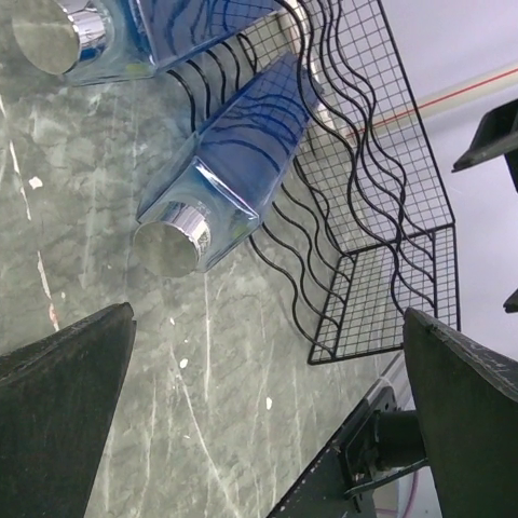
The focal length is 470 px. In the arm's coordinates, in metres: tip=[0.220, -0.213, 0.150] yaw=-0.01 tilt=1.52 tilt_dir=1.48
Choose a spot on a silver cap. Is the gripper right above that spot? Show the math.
Silver cap: at (59, 27)
Where the gripper would land: (6, 384)
Gap right in the picture ≈ -0.067 m (as if seen from straight overhead; perspective puts the point's pixel right of the landing spot)
Gap up in the picture ≈ 0.128 m
Picture right, in the arm's axes = (cos(yaw), sin(yaw)) = (cos(-0.01), sin(-0.01)) = (1.000, -0.010)
Picture up, in the arm's axes = (-sin(yaw), cos(yaw)) = (0.010, 1.000)
Move = gap right * picture right + gap up * picture up = -0.067 * (1.000, -0.010) + 0.128 * (0.010, 1.000) = (-0.066, 0.129) m
New position = tip + move = (0.220, -0.213) + (-0.066, 0.129) = (0.154, -0.084) m
Distance to move = sqrt((-0.066)^2 + 0.129^2) = 0.145 m
Lined up (within 0.02 m)? 0.145 >= 0.02, so no
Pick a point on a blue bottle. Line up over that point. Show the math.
Blue bottle: at (208, 194)
Where the gripper would land: (6, 384)
Gap right in the picture ≈ 0.025 m
Gap up in the picture ≈ 0.096 m
Picture right, in the arm's axes = (cos(yaw), sin(yaw)) = (cos(-0.01), sin(-0.01)) = (1.000, -0.010)
Picture up, in the arm's axes = (-sin(yaw), cos(yaw)) = (0.010, 1.000)
Move = gap right * picture right + gap up * picture up = 0.025 * (1.000, -0.010) + 0.096 * (0.010, 1.000) = (0.026, 0.096) m
New position = tip + move = (0.220, -0.213) + (0.026, 0.096) = (0.246, -0.117) m
Distance to move = sqrt(0.026^2 + 0.096^2) = 0.099 m
Lined up before moving (within 0.02 m)? 0.099 >= 0.02, so no
